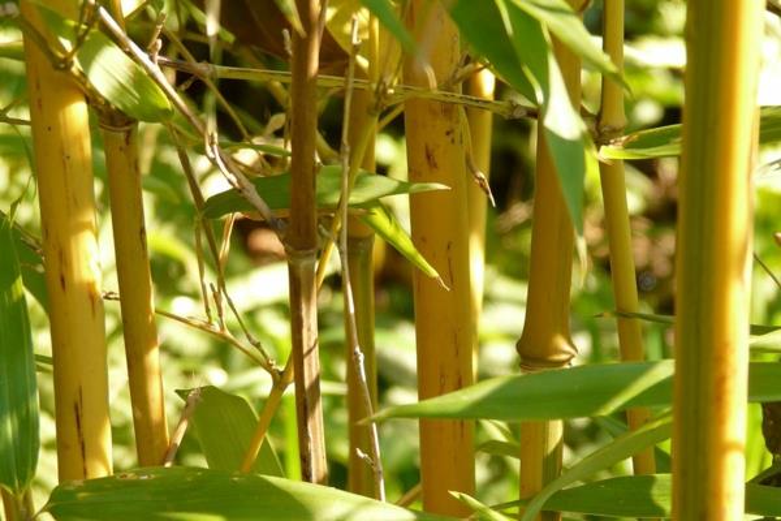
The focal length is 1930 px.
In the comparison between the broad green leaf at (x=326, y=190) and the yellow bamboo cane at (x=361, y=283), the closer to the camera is the broad green leaf.
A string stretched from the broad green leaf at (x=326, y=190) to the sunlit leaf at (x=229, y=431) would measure 19.3 cm.
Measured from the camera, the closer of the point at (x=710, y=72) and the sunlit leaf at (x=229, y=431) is the point at (x=710, y=72).
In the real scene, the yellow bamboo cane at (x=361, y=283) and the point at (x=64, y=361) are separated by 23.8 cm, point to point.
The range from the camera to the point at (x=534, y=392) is 91.6 cm.
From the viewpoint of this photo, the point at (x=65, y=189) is 101.6 cm away.
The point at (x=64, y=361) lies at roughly 103.6 cm from the camera.
